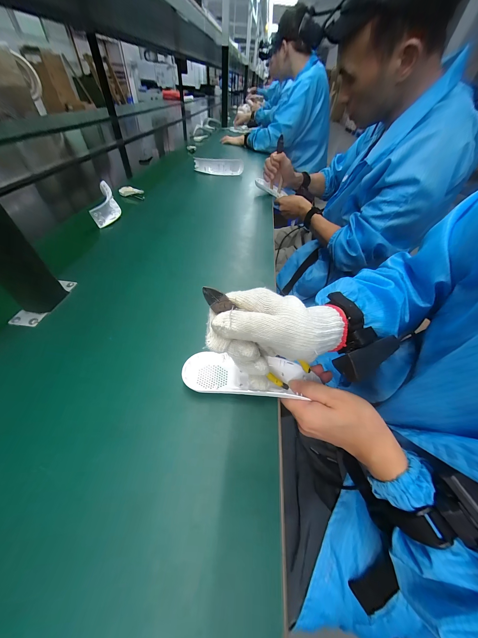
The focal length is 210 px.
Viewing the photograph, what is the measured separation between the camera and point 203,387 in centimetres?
25.3

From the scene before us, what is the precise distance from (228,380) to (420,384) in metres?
0.21

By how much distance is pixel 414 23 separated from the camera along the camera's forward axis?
1.206ft

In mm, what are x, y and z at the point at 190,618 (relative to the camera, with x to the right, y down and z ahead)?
(-61, 377, 262)

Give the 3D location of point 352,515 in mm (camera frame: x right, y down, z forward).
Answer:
(172, 297, 314)

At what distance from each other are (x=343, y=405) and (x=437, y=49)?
28.08 inches

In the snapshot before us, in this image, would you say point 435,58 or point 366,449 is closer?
point 366,449

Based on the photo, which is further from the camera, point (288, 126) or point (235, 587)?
point (288, 126)

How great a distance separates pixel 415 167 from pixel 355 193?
12.7cm

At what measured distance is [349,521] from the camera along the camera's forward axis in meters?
0.31

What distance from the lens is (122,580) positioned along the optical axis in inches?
10.93

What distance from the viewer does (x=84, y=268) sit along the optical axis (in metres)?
0.42

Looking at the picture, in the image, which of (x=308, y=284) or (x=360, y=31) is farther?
(x=308, y=284)

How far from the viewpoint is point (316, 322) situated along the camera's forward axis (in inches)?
8.12

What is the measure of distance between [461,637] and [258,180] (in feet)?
3.04

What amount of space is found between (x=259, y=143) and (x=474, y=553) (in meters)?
1.55

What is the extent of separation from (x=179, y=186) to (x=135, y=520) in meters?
0.88

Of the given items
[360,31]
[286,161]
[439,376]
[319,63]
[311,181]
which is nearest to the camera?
[439,376]

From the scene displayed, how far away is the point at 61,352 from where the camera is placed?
381 millimetres

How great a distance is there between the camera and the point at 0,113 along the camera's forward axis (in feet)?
5.07

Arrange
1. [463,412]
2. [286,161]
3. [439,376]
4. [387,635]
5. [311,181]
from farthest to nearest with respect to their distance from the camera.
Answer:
[311,181]
[286,161]
[387,635]
[439,376]
[463,412]

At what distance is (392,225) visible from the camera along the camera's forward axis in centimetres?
48.6

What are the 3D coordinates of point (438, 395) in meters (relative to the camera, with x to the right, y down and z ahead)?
(0.193, 0.074, 0.201)
